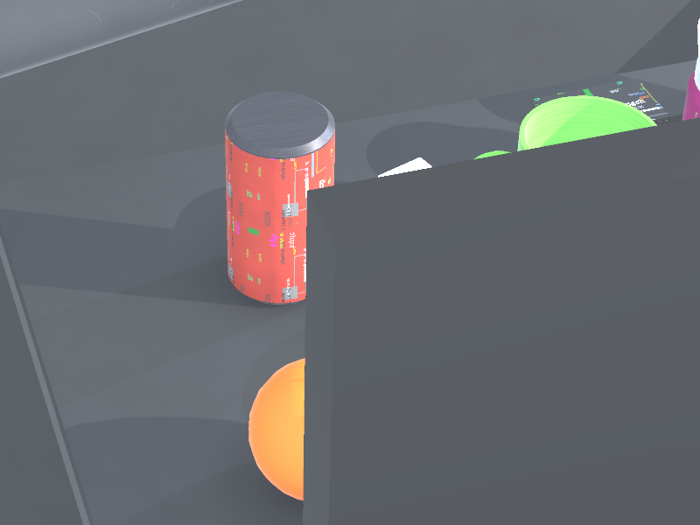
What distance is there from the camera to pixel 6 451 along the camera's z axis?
1.877m

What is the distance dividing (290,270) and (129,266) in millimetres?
115

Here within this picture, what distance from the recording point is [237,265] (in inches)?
47.18

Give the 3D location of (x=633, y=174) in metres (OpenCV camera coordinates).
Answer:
(0.063, -0.020, 0.428)

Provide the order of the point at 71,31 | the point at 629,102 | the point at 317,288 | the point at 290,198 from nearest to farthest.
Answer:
the point at 317,288, the point at 71,31, the point at 290,198, the point at 629,102

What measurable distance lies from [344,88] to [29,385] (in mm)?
417

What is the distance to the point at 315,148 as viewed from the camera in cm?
113.6

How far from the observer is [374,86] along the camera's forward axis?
5.714ft

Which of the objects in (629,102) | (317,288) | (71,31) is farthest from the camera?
(629,102)

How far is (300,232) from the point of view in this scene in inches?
46.03

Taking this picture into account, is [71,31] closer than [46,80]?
Yes

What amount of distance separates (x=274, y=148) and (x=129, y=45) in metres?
0.532

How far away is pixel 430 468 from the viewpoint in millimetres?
461

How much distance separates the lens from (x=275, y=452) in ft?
3.414

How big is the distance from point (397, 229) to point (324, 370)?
44 mm

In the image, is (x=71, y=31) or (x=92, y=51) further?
(x=92, y=51)

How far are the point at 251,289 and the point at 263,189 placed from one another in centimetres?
8.2

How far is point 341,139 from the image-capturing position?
1344mm

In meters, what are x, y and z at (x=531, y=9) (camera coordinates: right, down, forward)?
(0.164, -0.229, 1.745)

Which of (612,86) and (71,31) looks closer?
(71,31)

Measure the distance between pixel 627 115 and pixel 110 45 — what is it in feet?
1.872

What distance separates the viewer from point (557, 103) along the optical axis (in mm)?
1203

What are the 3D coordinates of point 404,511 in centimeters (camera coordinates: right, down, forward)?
(1.3, 6.0, 46.8)
